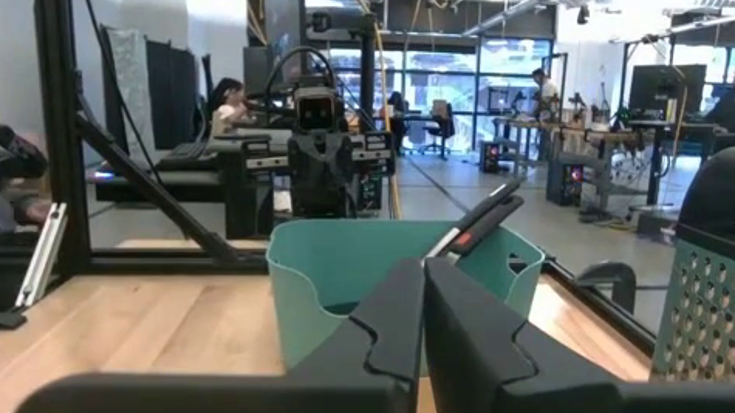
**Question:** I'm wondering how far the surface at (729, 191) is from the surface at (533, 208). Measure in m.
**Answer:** Approximately 4.69 meters.

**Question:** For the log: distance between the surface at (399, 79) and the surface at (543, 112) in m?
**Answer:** Around 1.62 meters, point to point.

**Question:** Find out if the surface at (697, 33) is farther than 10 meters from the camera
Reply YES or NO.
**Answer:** NO

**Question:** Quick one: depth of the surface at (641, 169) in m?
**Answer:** Roughly 4.46 meters.

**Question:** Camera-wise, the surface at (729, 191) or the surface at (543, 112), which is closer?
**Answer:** Going with the surface at (729, 191).

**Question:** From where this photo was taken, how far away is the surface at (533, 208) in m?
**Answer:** Looks like 4.84 meters.

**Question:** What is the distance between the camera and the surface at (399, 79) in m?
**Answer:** The camera is 5.62 meters from the surface at (399, 79).

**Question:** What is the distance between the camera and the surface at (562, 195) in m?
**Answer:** It's 4.94 meters away.

